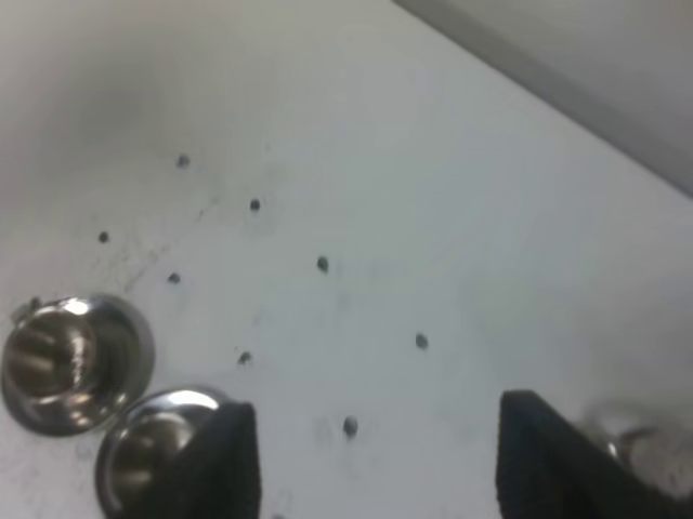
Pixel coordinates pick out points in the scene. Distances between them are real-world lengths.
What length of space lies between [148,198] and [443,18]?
277mm

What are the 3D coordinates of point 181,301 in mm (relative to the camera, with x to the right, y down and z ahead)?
(-115, 28, 453)

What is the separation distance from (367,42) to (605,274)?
0.810ft

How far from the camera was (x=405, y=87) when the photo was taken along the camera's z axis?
497 millimetres

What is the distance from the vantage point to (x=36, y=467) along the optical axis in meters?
0.423

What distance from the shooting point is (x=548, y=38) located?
49.6 centimetres

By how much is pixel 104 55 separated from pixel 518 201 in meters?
0.338

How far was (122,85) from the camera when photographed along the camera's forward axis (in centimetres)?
51.3

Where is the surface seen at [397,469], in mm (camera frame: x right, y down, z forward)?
(30, 129, 408)

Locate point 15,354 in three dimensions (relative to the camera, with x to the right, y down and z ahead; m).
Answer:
(-0.216, 0.061, 0.431)

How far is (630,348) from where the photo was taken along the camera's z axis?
1.388 ft

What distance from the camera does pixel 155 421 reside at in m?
0.408

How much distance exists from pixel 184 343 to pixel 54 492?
119mm

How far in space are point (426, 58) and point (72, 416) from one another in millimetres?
354

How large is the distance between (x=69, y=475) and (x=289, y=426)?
141mm

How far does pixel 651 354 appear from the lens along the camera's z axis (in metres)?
0.421

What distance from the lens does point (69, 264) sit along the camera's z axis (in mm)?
468

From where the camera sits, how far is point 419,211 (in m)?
0.463
